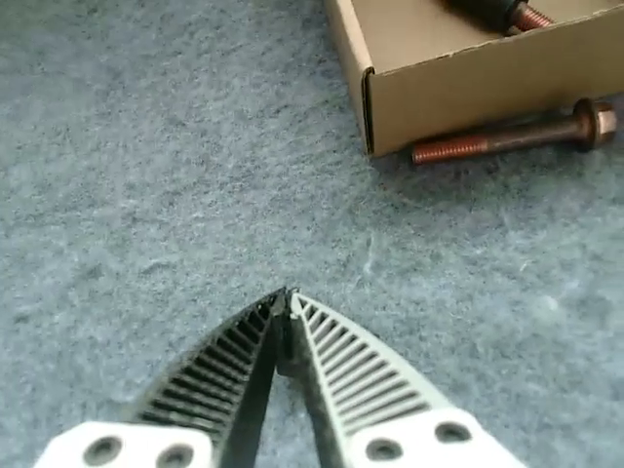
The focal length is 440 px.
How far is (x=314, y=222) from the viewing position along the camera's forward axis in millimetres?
183

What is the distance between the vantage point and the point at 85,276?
193mm

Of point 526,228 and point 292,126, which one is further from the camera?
point 292,126

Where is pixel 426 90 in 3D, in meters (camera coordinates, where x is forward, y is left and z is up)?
(0.157, -0.041, 0.051)

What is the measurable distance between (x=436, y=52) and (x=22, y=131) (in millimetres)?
217

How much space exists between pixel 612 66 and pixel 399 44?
3.51 inches

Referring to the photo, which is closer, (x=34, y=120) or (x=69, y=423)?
(x=69, y=423)

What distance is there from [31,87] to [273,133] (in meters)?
0.152

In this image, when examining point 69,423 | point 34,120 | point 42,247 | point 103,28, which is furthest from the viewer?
point 103,28

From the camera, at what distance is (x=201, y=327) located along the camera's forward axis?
0.571ft

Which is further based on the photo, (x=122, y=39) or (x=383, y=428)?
(x=122, y=39)

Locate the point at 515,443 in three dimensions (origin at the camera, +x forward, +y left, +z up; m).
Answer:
(0.139, -0.064, -0.066)

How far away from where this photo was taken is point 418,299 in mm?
163

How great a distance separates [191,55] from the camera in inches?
9.31

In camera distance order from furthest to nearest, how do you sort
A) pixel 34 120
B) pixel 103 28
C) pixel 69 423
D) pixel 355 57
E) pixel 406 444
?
pixel 103 28 → pixel 34 120 → pixel 69 423 → pixel 355 57 → pixel 406 444

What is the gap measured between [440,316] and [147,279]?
120mm

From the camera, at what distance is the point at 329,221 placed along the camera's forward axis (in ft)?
0.598

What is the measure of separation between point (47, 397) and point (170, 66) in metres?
0.169

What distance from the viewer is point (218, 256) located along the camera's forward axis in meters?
0.185

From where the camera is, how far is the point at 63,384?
0.175 meters

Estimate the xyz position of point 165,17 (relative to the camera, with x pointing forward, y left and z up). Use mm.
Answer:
(253, 84, 125)

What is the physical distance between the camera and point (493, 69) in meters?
0.154

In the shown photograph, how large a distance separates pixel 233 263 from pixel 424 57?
12.9cm
